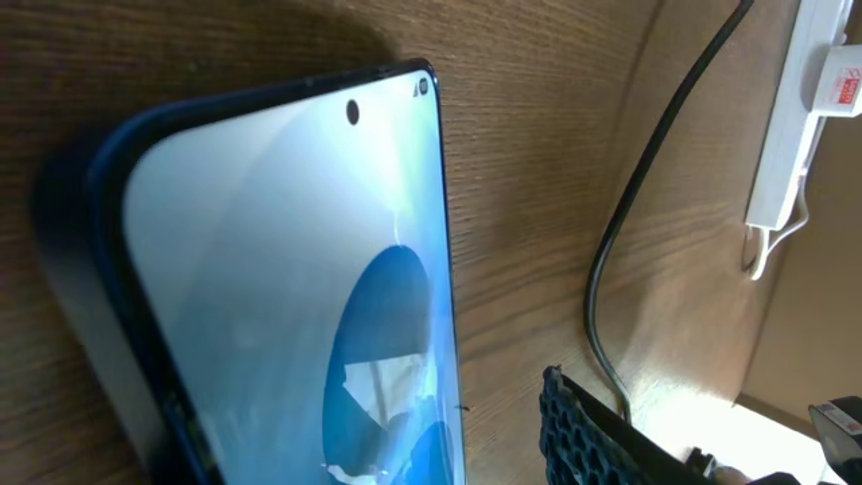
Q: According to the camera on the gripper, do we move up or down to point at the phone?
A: up
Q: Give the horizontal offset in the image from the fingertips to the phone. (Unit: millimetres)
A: left by 19 mm
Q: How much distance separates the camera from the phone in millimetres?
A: 78 mm
